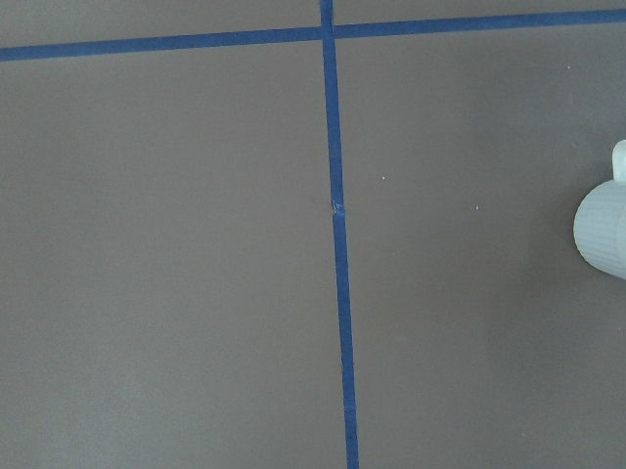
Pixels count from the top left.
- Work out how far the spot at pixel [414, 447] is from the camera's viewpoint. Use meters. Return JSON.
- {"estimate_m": 0.382}
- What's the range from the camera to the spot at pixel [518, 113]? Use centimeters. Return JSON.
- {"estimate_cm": 35.4}
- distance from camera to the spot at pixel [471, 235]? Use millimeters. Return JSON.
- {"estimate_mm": 364}
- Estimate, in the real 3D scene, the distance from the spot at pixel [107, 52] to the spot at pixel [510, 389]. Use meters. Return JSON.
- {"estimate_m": 0.418}
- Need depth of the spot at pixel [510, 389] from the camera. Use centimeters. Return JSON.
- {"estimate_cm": 37.8}
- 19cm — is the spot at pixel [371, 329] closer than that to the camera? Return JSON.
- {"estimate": false}
